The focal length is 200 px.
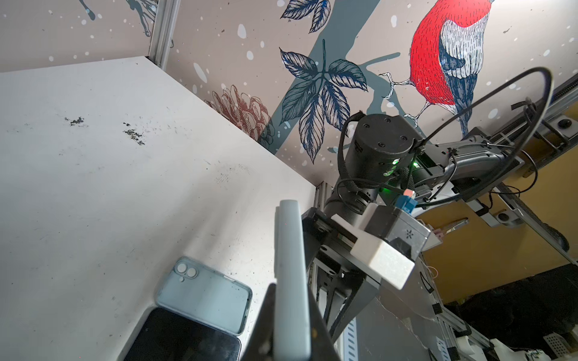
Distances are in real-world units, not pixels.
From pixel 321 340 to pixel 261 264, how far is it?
40.5 cm

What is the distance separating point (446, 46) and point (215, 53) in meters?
0.657

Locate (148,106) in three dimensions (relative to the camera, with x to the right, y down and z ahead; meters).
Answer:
(-0.362, -0.168, 0.529)

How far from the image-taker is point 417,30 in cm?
51.2

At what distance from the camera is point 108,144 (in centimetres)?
40.6

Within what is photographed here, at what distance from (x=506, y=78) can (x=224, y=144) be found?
0.783 metres

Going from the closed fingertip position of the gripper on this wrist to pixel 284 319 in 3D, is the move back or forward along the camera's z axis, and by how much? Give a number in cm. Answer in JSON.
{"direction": "back", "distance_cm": 2.9}

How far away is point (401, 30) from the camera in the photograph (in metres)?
0.519

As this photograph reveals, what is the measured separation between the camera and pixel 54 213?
0.297 meters

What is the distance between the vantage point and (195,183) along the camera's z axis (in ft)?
1.540

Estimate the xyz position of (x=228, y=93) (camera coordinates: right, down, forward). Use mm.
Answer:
(-209, -272, 720)

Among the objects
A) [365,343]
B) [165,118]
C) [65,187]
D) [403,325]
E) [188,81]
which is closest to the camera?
[65,187]

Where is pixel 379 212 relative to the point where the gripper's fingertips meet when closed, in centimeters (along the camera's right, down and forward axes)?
(7.2, -2.5, 6.3)

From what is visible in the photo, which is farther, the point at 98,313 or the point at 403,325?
the point at 403,325

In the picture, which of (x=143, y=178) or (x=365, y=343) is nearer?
(x=143, y=178)

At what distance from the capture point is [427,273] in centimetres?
84.5

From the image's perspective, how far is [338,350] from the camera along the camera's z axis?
1.373 ft

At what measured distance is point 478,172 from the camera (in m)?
0.336

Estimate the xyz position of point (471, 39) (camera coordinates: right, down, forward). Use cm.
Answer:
(45.5, -31.5, 50.2)

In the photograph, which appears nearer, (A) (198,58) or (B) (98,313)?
(B) (98,313)

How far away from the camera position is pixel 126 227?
33.7 centimetres

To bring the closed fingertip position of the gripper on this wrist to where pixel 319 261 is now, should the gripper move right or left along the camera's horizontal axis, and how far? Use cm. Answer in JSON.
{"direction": "right", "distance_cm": 3.9}

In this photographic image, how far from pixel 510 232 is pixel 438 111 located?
2.135 ft

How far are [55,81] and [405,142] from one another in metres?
0.658

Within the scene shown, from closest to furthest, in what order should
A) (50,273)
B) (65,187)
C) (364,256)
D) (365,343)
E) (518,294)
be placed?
(364,256), (50,273), (65,187), (365,343), (518,294)

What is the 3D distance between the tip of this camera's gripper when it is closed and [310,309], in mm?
23

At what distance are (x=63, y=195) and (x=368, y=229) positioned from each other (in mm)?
440
